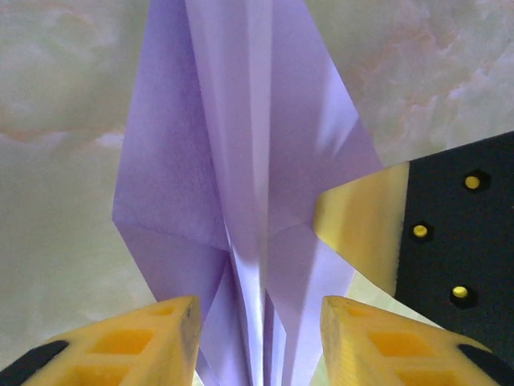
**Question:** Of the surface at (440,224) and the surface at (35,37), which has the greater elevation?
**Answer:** the surface at (440,224)

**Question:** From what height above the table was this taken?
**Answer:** roughly 12.0 cm

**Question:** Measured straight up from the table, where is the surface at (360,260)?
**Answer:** roughly 4.7 cm

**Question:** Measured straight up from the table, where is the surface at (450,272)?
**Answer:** roughly 6.7 cm

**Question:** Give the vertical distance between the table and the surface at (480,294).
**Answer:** roughly 7.2 cm

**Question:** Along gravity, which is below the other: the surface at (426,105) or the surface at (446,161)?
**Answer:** the surface at (426,105)

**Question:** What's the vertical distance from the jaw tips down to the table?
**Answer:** roughly 3.3 cm

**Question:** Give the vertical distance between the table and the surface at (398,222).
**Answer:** roughly 5.7 cm

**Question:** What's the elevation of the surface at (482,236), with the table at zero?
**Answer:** roughly 7.2 cm

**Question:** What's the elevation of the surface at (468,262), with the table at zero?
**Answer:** roughly 7.0 cm

